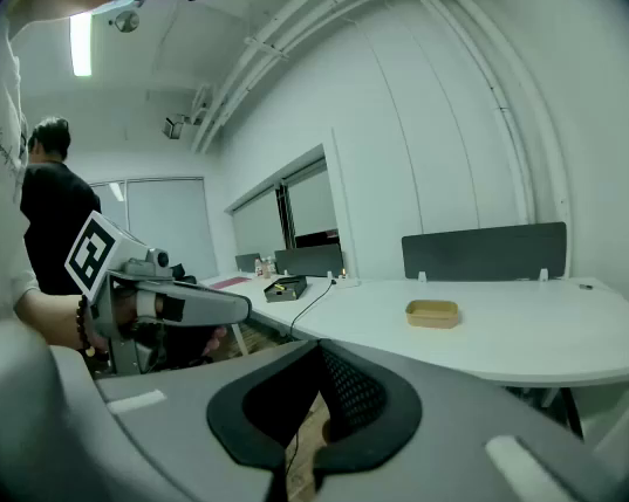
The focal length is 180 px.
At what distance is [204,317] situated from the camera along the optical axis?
13.6 centimetres

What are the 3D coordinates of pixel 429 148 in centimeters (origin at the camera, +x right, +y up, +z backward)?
(61.6, 56.2, -77.7)

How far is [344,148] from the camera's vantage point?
111.9 cm

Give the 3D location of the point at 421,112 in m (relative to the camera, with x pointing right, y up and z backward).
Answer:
(0.589, 0.778, -0.749)

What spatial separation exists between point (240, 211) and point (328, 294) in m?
2.150

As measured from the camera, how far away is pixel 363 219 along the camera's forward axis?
113.1 centimetres

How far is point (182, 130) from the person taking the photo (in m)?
2.112

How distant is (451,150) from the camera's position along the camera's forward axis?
0.702 m

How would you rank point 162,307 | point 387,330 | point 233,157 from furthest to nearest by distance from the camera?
point 233,157
point 387,330
point 162,307

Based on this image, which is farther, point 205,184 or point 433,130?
point 205,184

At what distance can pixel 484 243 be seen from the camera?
599mm

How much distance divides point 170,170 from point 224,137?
3.219 feet

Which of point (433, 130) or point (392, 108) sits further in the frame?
point (392, 108)

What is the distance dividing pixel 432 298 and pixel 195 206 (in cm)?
304.3

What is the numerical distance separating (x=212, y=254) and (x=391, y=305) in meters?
2.655

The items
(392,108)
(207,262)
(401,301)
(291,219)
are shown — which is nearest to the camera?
(401,301)

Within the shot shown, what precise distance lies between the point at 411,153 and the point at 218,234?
2.727 metres

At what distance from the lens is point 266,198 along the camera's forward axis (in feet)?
6.709

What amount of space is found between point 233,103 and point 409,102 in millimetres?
1886

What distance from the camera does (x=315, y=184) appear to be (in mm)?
1574

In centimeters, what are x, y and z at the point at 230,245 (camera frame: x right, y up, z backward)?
(-136.4, 9.8, -271.6)

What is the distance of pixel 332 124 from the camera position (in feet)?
3.753
